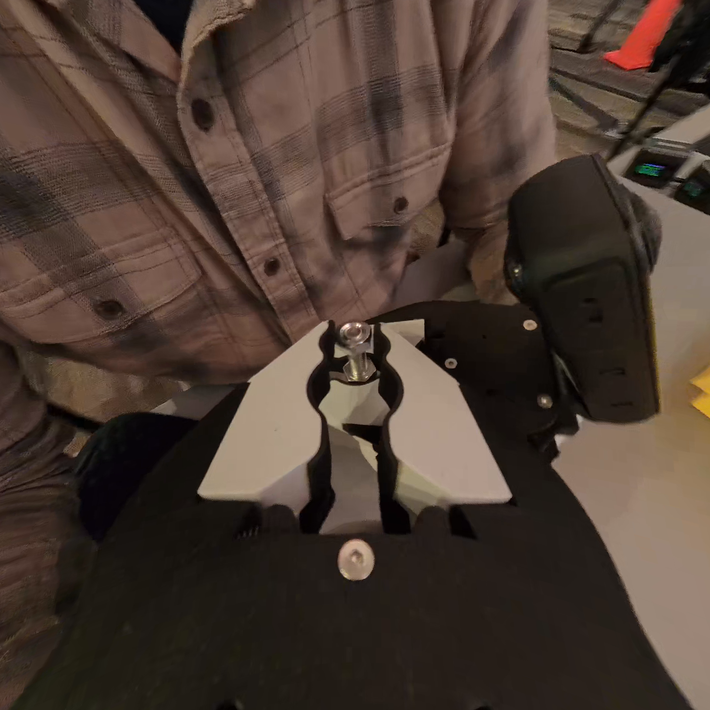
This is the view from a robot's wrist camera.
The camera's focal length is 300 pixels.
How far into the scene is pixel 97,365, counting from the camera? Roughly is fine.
22 cm

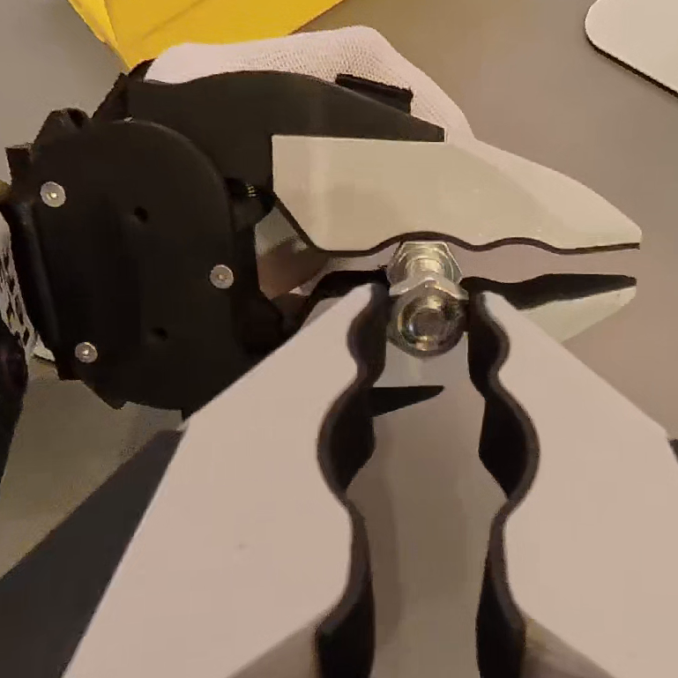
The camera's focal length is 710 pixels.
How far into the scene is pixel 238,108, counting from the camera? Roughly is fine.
17 cm

